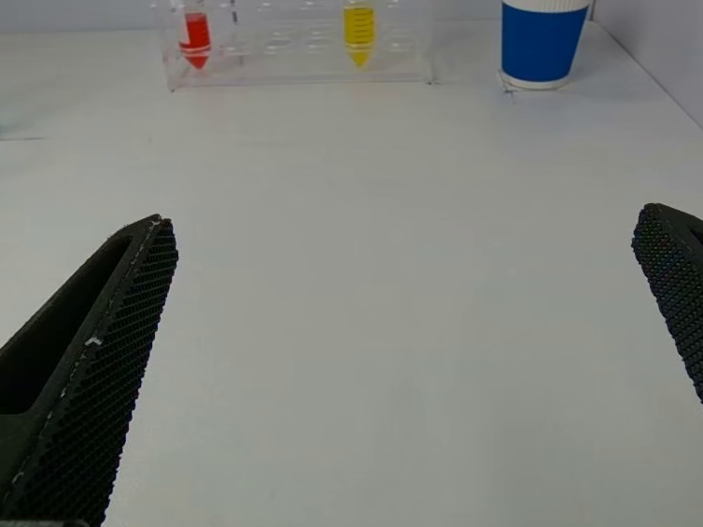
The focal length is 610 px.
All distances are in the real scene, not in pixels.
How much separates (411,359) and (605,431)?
89 millimetres

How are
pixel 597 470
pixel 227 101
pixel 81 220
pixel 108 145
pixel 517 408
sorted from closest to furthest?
pixel 597 470 → pixel 517 408 → pixel 81 220 → pixel 108 145 → pixel 227 101

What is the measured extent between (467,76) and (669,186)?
21.9 cm

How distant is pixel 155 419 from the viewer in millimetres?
266

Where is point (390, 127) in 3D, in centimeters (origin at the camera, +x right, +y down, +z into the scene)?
(3.1, -10.6, 47.3)

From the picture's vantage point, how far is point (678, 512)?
0.732ft

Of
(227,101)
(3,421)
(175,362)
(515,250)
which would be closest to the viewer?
(3,421)

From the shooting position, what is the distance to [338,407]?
0.877 ft

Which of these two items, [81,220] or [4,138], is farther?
[4,138]

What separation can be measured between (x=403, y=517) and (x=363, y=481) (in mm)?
21

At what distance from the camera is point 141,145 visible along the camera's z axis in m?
0.46

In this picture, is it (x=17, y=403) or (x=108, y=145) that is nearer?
(x=17, y=403)

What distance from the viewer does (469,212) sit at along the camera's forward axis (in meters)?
0.38

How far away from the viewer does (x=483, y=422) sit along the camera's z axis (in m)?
0.26

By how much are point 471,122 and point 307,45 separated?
17.8 centimetres

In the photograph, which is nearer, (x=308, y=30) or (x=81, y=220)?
(x=81, y=220)

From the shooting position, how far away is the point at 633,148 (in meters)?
0.44

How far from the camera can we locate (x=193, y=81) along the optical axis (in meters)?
0.55

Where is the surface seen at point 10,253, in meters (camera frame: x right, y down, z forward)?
(-0.203, -0.006, 0.363)

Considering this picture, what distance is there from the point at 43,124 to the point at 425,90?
0.32 m

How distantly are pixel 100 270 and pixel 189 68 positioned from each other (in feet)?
1.61

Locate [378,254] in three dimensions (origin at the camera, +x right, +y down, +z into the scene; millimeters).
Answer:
(16, -5, 351)

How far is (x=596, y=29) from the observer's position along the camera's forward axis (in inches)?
24.96
